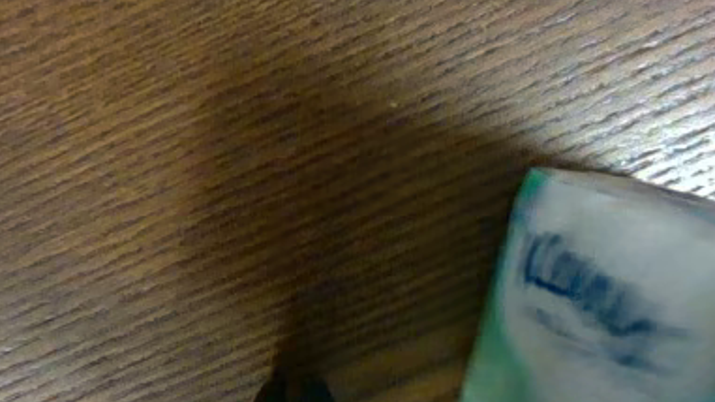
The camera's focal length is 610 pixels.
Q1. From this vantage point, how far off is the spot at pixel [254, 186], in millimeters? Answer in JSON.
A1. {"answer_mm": 87}

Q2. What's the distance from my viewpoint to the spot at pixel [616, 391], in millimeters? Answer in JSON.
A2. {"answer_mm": 67}

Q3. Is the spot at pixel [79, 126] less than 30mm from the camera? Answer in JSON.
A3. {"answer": false}

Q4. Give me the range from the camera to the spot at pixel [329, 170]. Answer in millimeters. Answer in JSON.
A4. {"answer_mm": 88}

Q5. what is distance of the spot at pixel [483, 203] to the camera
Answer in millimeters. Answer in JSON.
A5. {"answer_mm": 94}

